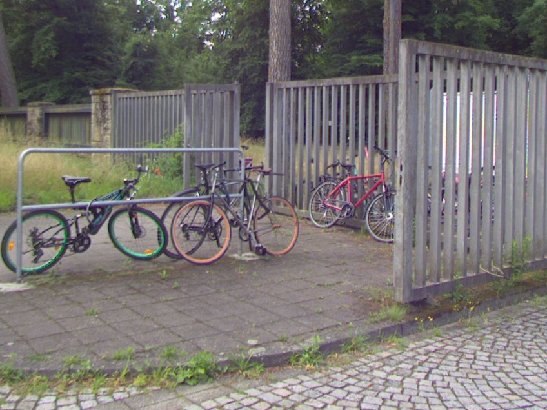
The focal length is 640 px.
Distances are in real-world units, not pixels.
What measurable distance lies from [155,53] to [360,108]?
125 feet

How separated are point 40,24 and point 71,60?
4.66 meters

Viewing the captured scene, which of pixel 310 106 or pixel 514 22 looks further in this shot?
pixel 514 22

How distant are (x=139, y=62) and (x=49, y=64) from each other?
7.33 metres

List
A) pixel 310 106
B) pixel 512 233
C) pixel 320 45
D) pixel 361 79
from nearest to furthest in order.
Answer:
1. pixel 512 233
2. pixel 361 79
3. pixel 310 106
4. pixel 320 45

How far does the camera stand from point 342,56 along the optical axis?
38.5 meters

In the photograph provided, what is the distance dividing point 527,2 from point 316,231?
134 feet

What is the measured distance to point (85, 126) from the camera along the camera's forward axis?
18.2 m

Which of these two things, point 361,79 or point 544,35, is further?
point 544,35

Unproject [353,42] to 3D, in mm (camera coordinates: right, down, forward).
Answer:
(5164, -10063, 40452)

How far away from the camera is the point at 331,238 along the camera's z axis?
27.7ft

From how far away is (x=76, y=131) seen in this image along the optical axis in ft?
61.4

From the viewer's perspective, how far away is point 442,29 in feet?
130

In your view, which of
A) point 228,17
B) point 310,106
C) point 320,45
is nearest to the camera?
point 310,106

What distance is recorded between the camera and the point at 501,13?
43220 millimetres

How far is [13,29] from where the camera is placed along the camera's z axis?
5001 centimetres

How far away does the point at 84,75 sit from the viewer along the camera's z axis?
46302 millimetres

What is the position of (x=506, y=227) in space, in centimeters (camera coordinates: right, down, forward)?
(224, 20, 623)

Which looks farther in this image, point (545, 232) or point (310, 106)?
point (310, 106)

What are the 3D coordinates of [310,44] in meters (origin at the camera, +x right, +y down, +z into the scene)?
(2.47, -10.33, 42.07)

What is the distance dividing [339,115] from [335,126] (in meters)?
0.18

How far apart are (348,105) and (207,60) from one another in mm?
37193

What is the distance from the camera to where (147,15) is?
7681 centimetres
